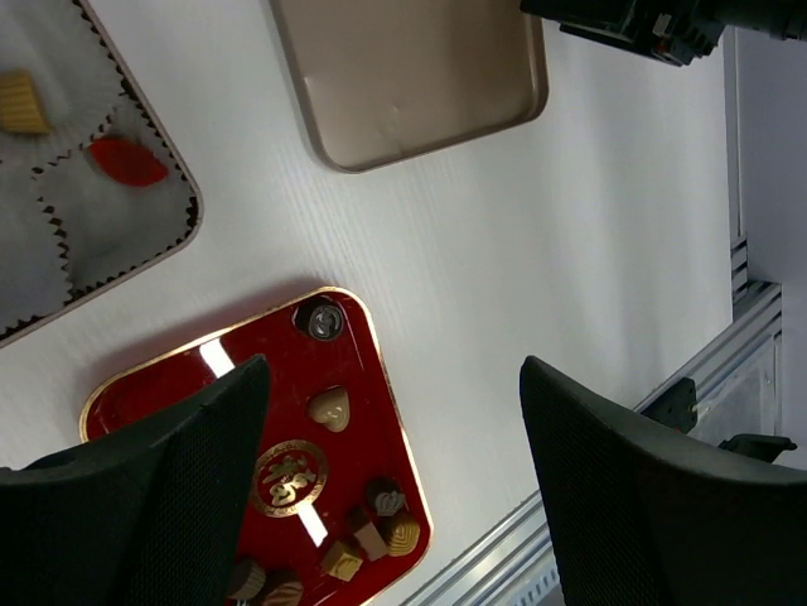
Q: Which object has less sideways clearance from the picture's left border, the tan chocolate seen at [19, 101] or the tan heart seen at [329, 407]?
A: the tan chocolate
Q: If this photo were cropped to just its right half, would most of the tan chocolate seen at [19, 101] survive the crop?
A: no
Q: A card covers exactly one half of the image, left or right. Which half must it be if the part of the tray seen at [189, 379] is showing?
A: right
